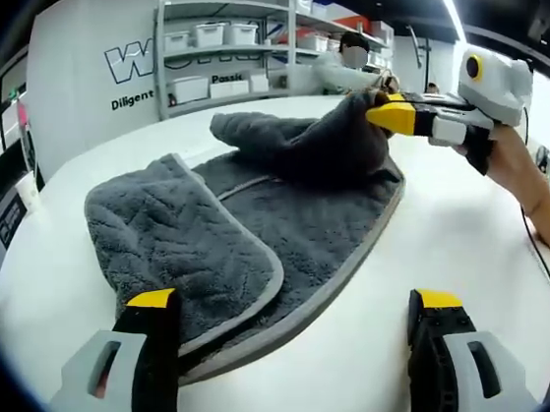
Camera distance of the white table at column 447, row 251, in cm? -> Roughly 13.8 cm.
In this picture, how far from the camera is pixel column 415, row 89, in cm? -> That's 381.1 cm.
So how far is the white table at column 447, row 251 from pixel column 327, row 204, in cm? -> Just about 12.8 cm.
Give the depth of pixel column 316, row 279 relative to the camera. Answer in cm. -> 13.2 cm, roughly.
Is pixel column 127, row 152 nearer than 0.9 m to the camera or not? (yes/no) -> yes
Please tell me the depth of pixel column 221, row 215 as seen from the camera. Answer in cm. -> I'd estimate 17.9 cm.
